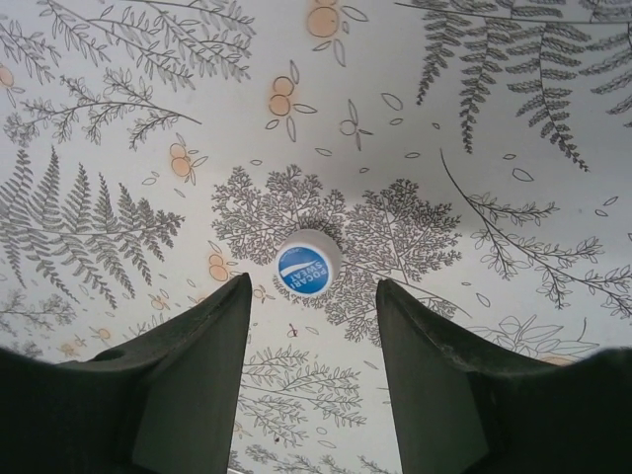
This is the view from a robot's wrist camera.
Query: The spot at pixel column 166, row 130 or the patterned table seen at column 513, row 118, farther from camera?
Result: the spot at pixel column 166, row 130
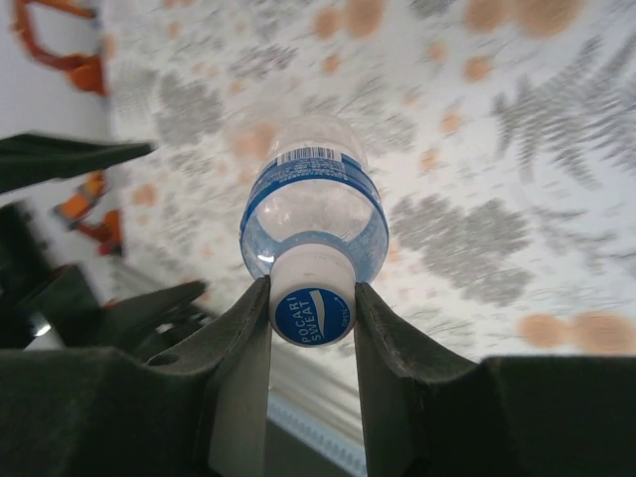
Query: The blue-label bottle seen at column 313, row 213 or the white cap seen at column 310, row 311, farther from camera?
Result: the blue-label bottle
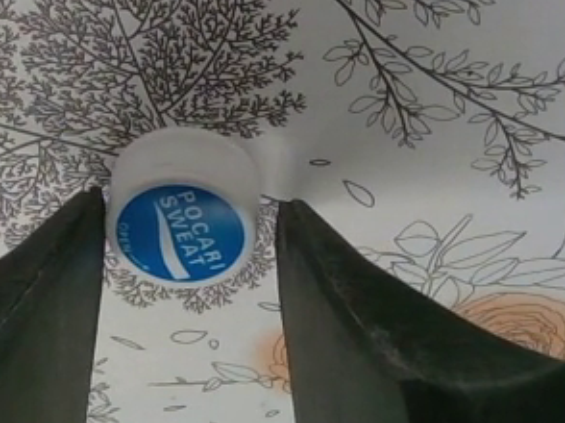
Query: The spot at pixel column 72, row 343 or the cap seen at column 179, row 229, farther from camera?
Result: the cap seen at column 179, row 229
